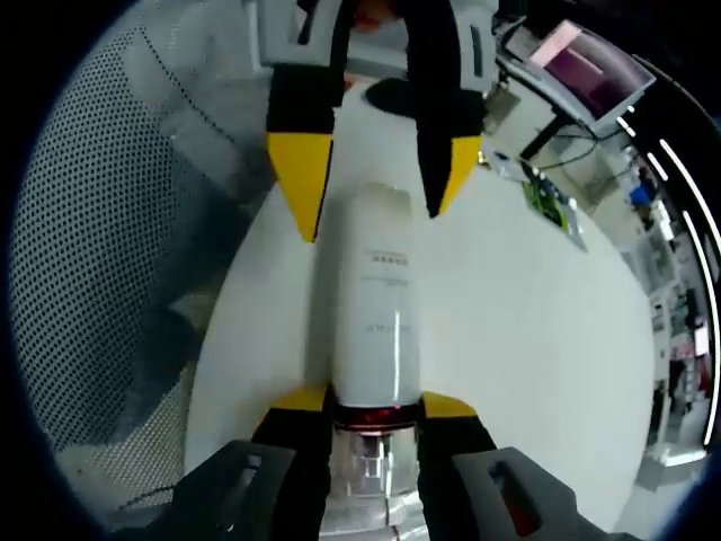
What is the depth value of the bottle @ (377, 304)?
104 millimetres
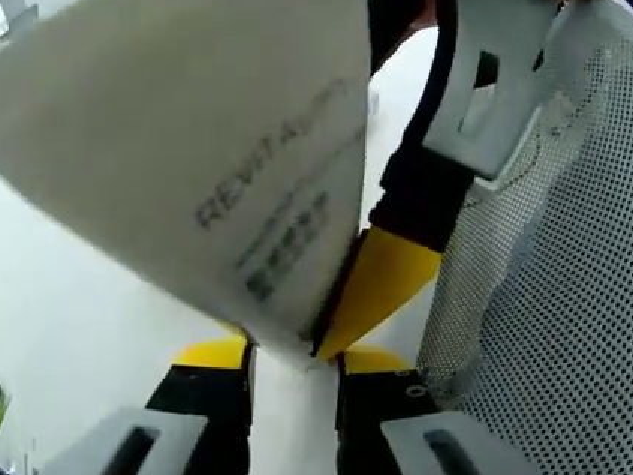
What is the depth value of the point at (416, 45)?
363 millimetres
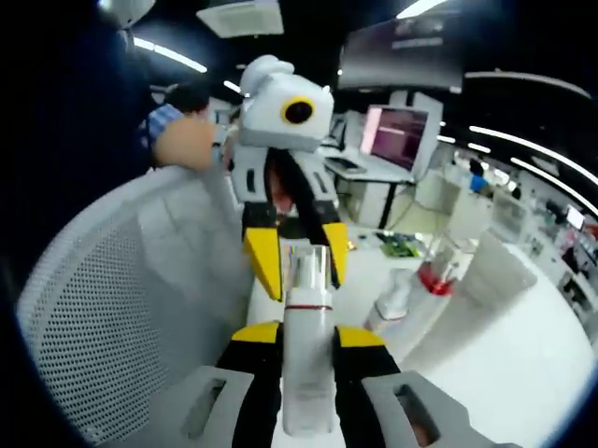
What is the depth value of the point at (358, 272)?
350 millimetres
